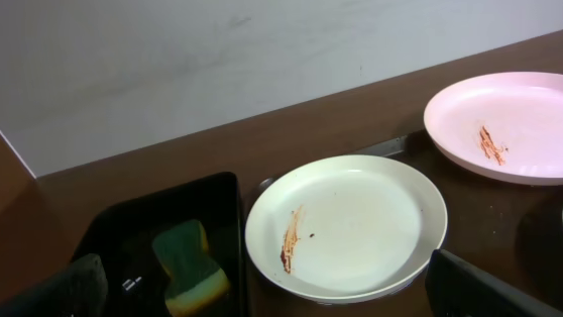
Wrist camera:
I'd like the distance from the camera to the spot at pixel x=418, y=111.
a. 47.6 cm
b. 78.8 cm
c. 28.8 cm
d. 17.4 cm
a.
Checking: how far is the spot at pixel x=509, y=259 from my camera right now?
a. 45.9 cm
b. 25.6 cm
b.
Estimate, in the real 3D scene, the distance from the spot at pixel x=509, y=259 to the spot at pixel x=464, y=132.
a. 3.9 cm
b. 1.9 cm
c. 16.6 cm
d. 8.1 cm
c.
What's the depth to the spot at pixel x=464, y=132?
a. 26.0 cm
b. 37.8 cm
b.
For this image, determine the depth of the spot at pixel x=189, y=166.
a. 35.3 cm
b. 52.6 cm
b.
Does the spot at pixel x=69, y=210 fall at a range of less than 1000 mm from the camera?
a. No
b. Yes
b.
